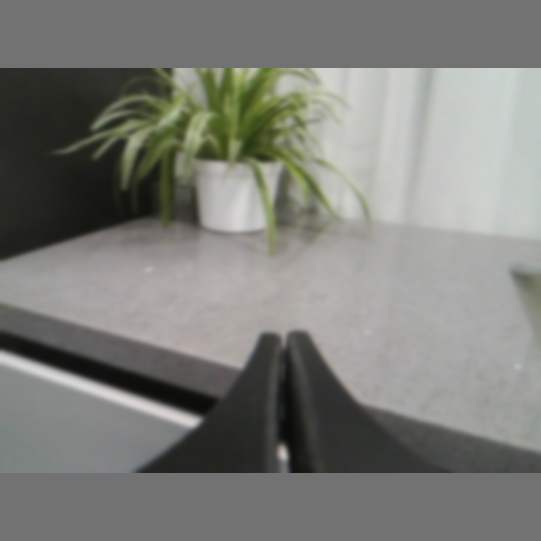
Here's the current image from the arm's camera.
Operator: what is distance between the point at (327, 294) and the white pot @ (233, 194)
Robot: 29.9 cm
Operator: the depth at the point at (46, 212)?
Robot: 71.0 cm
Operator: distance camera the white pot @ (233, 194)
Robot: 73.6 cm
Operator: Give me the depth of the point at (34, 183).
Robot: 68.2 cm
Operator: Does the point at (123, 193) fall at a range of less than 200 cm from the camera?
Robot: yes
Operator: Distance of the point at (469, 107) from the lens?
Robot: 78.4 cm
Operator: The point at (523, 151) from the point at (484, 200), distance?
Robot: 10.7 cm
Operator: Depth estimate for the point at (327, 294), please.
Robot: 51.4 cm
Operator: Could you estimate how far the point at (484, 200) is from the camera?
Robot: 81.9 cm
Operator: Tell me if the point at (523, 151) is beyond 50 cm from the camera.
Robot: yes
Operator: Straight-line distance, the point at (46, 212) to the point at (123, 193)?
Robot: 17.5 cm
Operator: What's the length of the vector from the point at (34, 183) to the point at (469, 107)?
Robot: 77.7 cm
